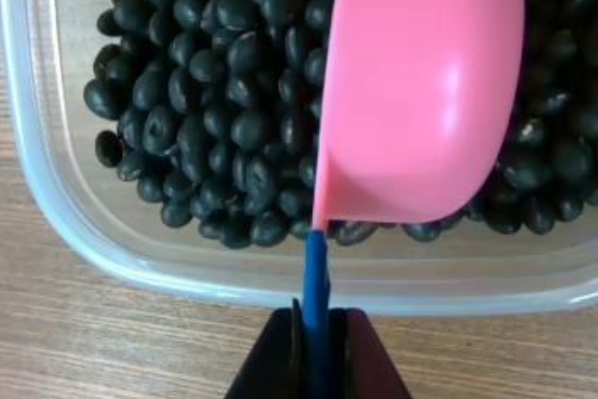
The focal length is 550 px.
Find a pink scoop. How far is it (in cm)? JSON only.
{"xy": [425, 31], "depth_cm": 9.9}
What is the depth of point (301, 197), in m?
0.135
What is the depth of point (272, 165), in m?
0.135
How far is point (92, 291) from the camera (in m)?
0.226
